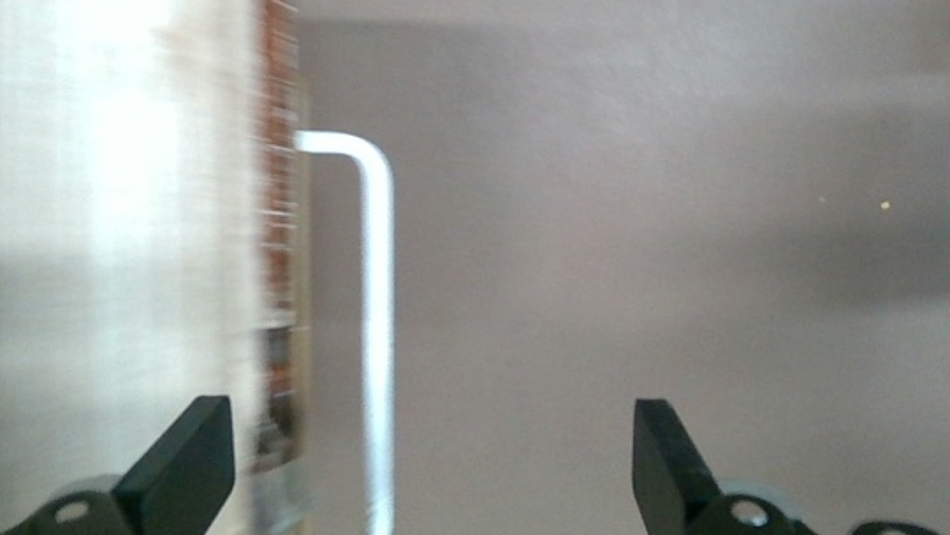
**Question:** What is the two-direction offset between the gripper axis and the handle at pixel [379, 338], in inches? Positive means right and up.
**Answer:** [-1.8, -1.9]

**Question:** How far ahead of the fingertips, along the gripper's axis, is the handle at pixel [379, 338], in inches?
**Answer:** 8.8

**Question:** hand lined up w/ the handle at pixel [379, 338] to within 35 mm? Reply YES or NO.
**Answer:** NO.

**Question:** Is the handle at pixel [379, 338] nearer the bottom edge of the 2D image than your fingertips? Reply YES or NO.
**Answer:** NO.

